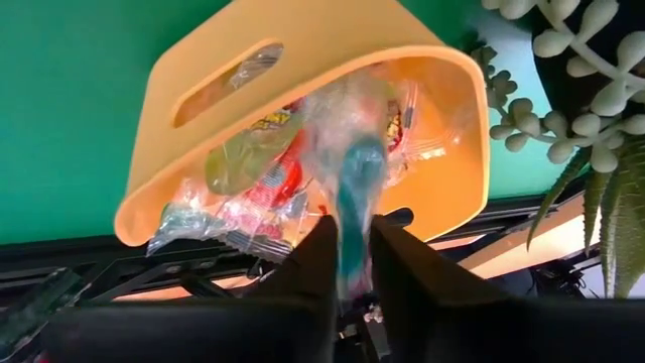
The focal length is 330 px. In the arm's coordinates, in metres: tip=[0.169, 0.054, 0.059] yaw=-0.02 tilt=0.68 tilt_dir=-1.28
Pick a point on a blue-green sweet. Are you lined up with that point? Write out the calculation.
Blue-green sweet: at (355, 203)
Going straight down, the gripper lands at: (307, 94)
Gap right in the picture ≈ 0.001 m
Gap up in the picture ≈ 0.015 m (measured in the arm's xy plane; from this camera angle, the point appears below the landing spot)
Picture right, in the arm's axes = (cos(yaw), sin(yaw)) = (cos(-0.02), sin(-0.02)) = (1.000, -0.020)
Picture up, in the arm's axes = (-sin(yaw), cos(yaw)) = (0.020, 1.000)
Move = gap right · picture right + gap up · picture up = 0.001 · (1.000, -0.020) + 0.015 · (0.020, 1.000) = (0.001, 0.015) m
Goal = tip + move = (0.169, 0.054) + (0.001, 0.015) = (0.170, 0.069) m
Length of the move = √(0.001² + 0.015²) = 0.015 m
Lined up (within 0.02 m)? 0.015 < 0.02, so yes
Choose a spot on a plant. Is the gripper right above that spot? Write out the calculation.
Plant: at (582, 67)
Going straight down, the gripper lands at: (307, 94)
Gap right in the picture ≈ 0.080 m
Gap up in the picture ≈ 0.036 m
Picture right, in the arm's axes = (cos(yaw), sin(yaw)) = (cos(-0.02), sin(-0.02)) = (1.000, -0.020)
Picture up, in the arm's axes = (-sin(yaw), cos(yaw)) = (0.020, 1.000)
Move = gap right · picture right + gap up · picture up = 0.080 · (1.000, -0.020) + 0.036 · (0.020, 1.000) = (0.081, 0.034) m
Goal = tip + move = (0.169, 0.054) + (0.081, 0.034) = (0.250, 0.088) m
Length of the move = √(0.081² + 0.034²) = 0.088 m
Lined up (within 0.02 m)? 0.088 ≥ 0.02, so no
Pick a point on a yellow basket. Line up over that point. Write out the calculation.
Yellow basket: at (203, 71)
Going straight down, the gripper lands at: (307, 94)
Gap right in the picture ≈ -0.033 m
Gap up in the picture ≈ 0.046 m
Picture right, in the arm's axes = (cos(yaw), sin(yaw)) = (cos(-0.02), sin(-0.02)) = (1.000, -0.020)
Picture up, in the arm's axes = (-sin(yaw), cos(yaw)) = (0.020, 1.000)
Move = gap right · picture right + gap up · picture up = -0.033 · (1.000, -0.020) + 0.046 · (0.020, 1.000) = (-0.032, 0.047) m
Goal = tip + move = (0.169, 0.054) + (-0.032, 0.047) = (0.137, 0.101) m
Length of the move = √((-0.032)² + 0.047²) = 0.057 m
Lined up before the move (within 0.02 m)? 0.057 ≥ 0.02, so no
